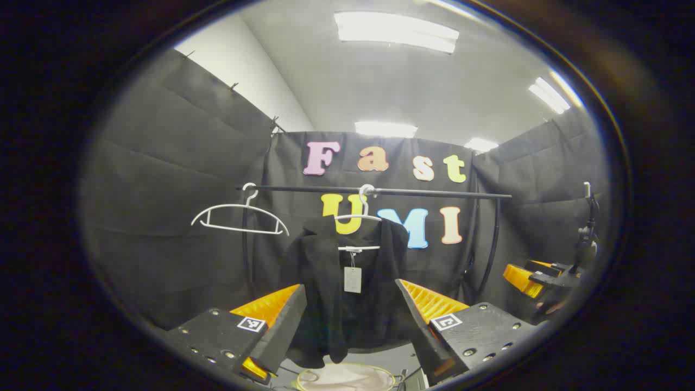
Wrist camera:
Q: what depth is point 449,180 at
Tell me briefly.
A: Point 449,180 has a depth from the camera of 1028 mm.
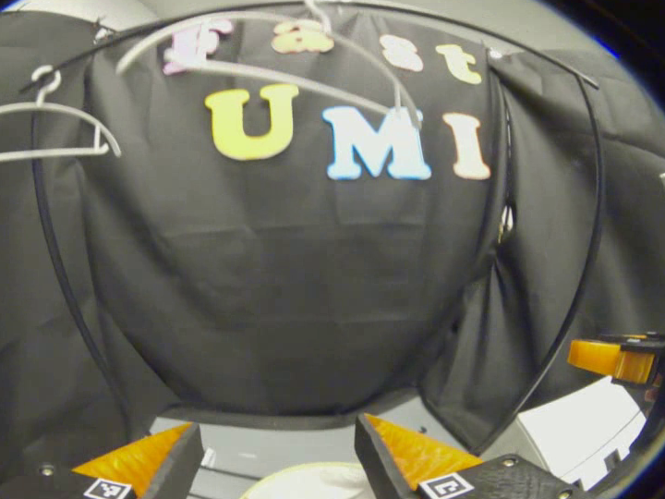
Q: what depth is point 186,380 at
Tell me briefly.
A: Point 186,380 has a depth from the camera of 1042 mm.
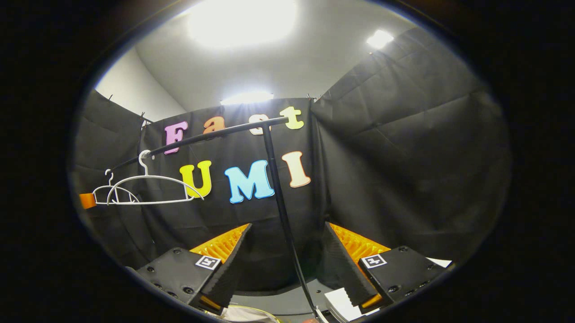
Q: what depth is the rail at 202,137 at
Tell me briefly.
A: The rail at 202,137 has a depth from the camera of 312 mm.
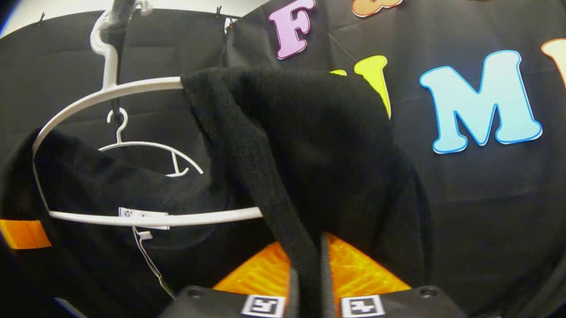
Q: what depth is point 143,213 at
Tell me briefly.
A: Point 143,213 has a depth from the camera of 137 mm.
